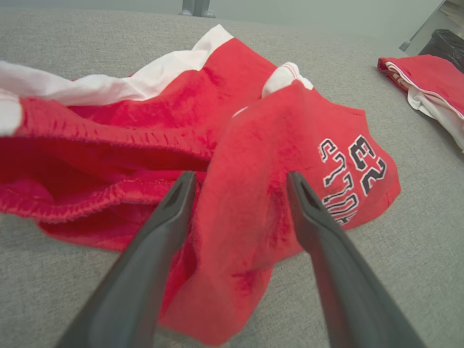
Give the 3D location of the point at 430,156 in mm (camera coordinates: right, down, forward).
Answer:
(243, -21, 279)

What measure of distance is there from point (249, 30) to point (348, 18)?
0.69 metres

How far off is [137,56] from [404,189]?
295 millimetres

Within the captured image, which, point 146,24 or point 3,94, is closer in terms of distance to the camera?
point 3,94

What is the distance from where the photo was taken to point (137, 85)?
176 mm

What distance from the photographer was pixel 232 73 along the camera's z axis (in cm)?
21.8

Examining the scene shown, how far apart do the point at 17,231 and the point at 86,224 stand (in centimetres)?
3.7

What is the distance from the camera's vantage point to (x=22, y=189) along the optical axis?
99mm

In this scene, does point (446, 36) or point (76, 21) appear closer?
point (76, 21)

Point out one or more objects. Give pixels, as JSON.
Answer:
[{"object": "ribbed waistband", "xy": [46, 203]}]

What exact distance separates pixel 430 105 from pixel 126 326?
0.43m

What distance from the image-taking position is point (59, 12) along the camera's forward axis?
0.24 m

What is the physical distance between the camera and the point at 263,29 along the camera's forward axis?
0.35 m

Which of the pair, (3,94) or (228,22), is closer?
(3,94)

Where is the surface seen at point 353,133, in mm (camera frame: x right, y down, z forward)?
(76, -26, 146)

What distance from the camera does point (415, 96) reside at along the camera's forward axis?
1.094 feet

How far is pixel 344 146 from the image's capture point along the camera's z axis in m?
0.13

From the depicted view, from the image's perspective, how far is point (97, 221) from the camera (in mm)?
129
